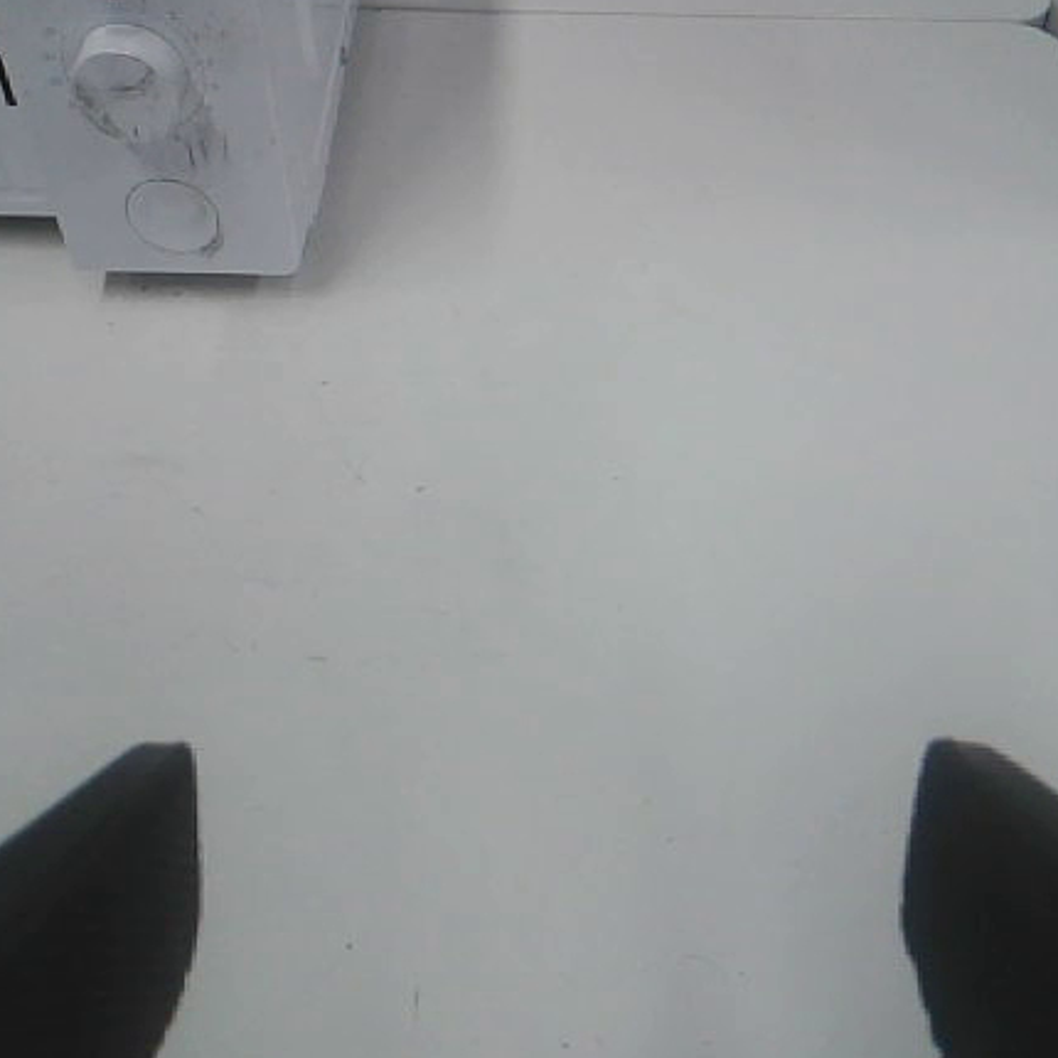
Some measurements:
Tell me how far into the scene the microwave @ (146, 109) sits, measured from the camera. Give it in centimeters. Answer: Approximately 43.2 centimeters
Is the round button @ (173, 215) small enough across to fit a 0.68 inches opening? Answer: Nope
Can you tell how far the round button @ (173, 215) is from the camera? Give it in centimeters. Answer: Approximately 48.6 centimeters
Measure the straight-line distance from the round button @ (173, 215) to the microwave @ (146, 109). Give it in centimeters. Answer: Approximately 6.0 centimeters
